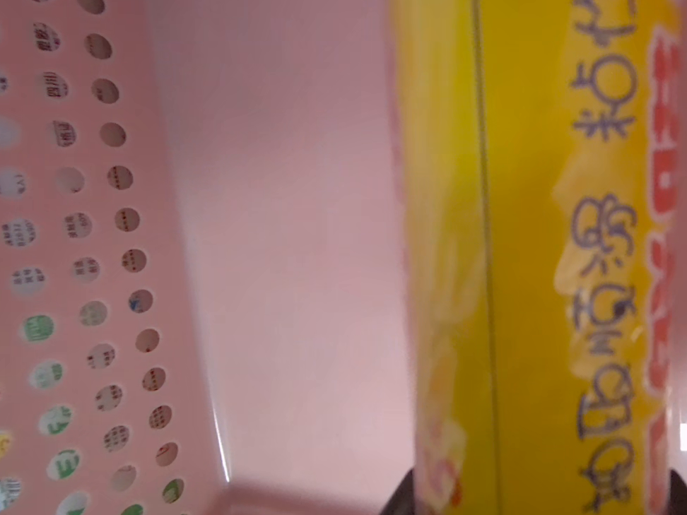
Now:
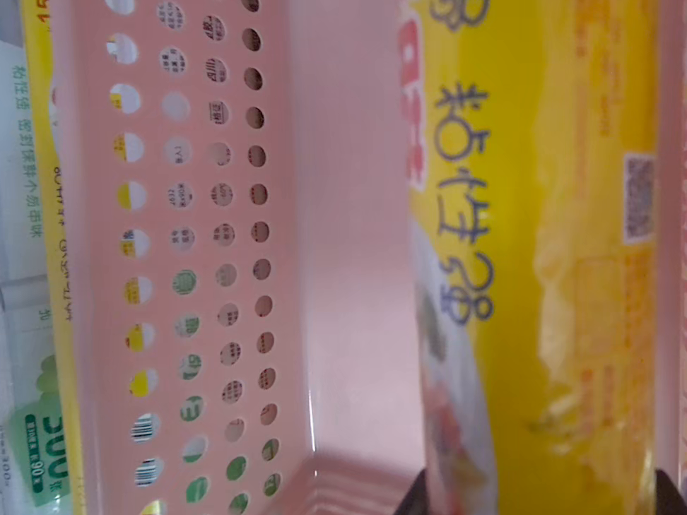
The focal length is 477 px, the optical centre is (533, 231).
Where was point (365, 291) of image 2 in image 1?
[263, 313]
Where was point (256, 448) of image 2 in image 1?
[155, 492]
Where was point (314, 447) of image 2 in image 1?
[228, 479]
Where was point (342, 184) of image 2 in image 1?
[227, 199]
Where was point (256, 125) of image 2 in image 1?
[120, 142]
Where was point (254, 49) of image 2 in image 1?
[107, 56]
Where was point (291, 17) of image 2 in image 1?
[152, 16]
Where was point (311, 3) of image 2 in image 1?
[171, 0]
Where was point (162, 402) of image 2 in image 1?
[24, 464]
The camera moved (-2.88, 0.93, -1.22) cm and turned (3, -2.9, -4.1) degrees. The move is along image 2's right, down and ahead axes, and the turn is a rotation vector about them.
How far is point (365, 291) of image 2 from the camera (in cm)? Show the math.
In image 1: (263, 313)
Lens distortion: small
With the camera's turn undone = (263, 313) rotated by (-3, 2.9, 4.1) degrees = (286, 318)
Shift in x = 286 - 365 = -79 px
Pixels from centre = 286 - 533 = -247 px
Depth = (focal length · move right - pixels from centre · move ahead) / shift = (477 · (-2.88) - (-247) · (-1.22)) / (-79) = (-1373.76 - 301.34) / (-79) = -1675.1 / (-79) = 21.2 cm
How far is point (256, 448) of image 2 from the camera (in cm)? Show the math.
In image 1: (155, 492)
Lens distortion: small, but non-square pixels can throw off triangulation
Depth by eye ≈ 20.3 cm
